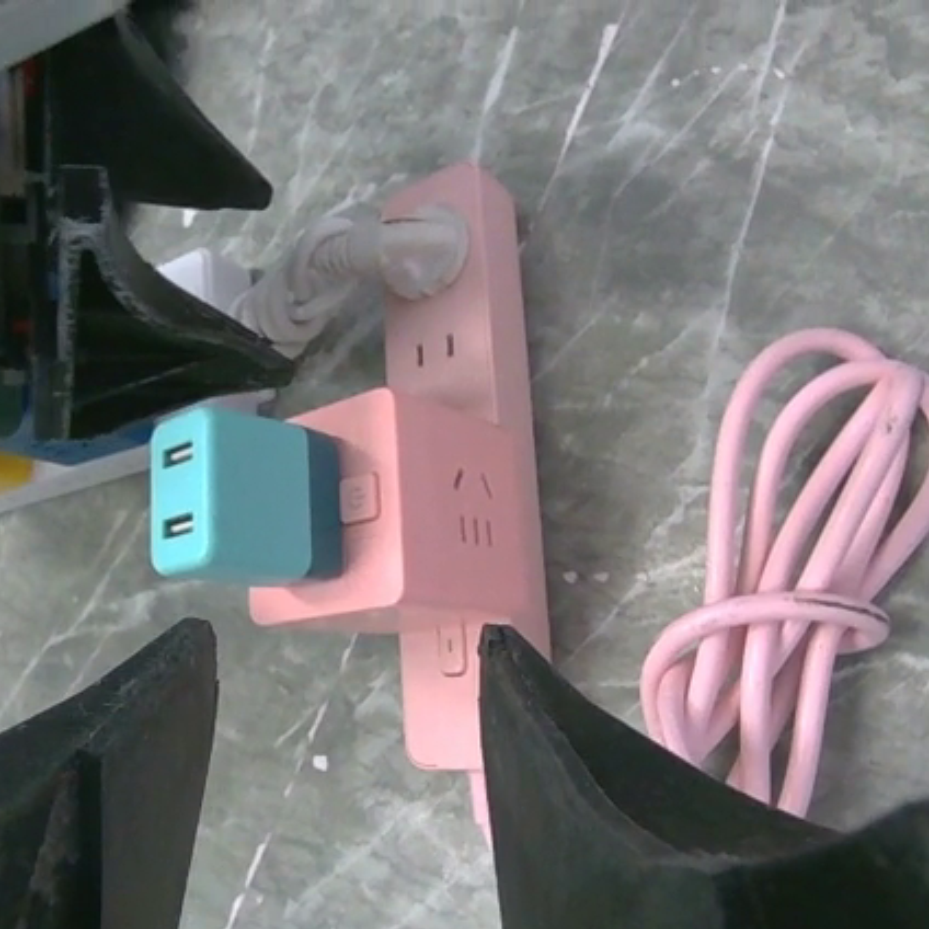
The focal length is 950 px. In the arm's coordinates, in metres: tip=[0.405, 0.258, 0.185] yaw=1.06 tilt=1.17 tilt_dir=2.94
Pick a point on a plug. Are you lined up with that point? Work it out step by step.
Plug: pixel (244, 469)
Going straight down, the gripper lands at: (654, 673)
Gap right in the picture ≈ -0.069 m
Gap up in the picture ≈ 0.047 m
Picture right, in the arm's axes = (cos(yaw), sin(yaw)) = (cos(1.06), sin(1.06)) = (0.489, 0.872)
Picture up, in the arm's axes = (-sin(yaw), cos(yaw)) = (-0.872, 0.489)
Move = gap right · picture right + gap up · picture up = -0.069 · (0.489, 0.872) + 0.047 · (-0.872, 0.489) = (-0.075, -0.037) m
New position = tip + move = (0.405, 0.258) + (-0.075, -0.037) = (0.330, 0.221) m
Length of the move = √((-0.075)² + (-0.037)²) = 0.084 m
Lined up (within 0.02 m)? 0.084 ≥ 0.02, so no
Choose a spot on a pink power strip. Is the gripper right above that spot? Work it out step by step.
Pink power strip: pixel (437, 454)
Going straight down, the gripper lands at: (654, 673)
Gap right in the picture ≈ -0.045 m
Gap up in the picture ≈ 0.060 m
Picture right, in the arm's axes = (cos(yaw), sin(yaw)) = (cos(1.06), sin(1.06)) = (0.489, 0.872)
Picture up, in the arm's axes = (-sin(yaw), cos(yaw)) = (-0.872, 0.489)
Move = gap right · picture right + gap up · picture up = -0.045 · (0.489, 0.872) + 0.060 · (-0.872, 0.489) = (-0.074, -0.010) m
New position = tip + move = (0.405, 0.258) + (-0.074, -0.010) = (0.331, 0.248) m
Length of the move = √((-0.074)² + (-0.010)²) = 0.075 m
Lined up (within 0.02 m)? 0.075 ≥ 0.02, so no
